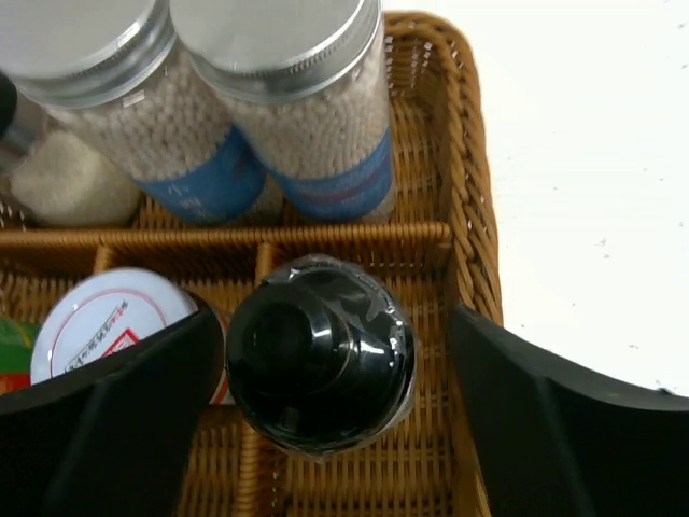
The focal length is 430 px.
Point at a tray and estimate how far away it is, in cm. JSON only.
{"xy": [436, 252], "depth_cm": 20.6}
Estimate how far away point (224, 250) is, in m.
0.210
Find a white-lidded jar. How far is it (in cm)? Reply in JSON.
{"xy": [295, 67], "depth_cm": 10.8}
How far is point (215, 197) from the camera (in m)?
0.192
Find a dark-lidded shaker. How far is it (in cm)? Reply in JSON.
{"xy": [321, 341], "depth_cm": 9.9}
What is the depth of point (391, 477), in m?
0.210
